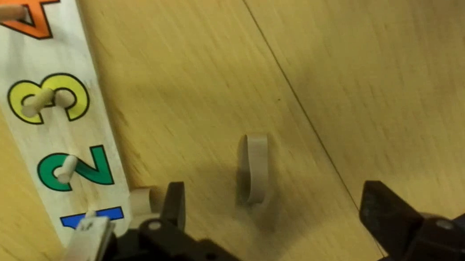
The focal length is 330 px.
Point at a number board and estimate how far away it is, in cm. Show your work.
Pixel: (86, 120)
Opposite edges: (9, 129), (100, 89)
Size in the image = √((100 − 9)² + (129 − 89)²) = 99 px
True size ≈ 5.5 cm
Depth = focal length × true size ÷ size in the image = 330 × 5.5 ÷ 99 = 18.3 cm
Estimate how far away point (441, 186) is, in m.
0.261
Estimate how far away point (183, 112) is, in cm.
20.0
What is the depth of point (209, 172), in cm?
22.3
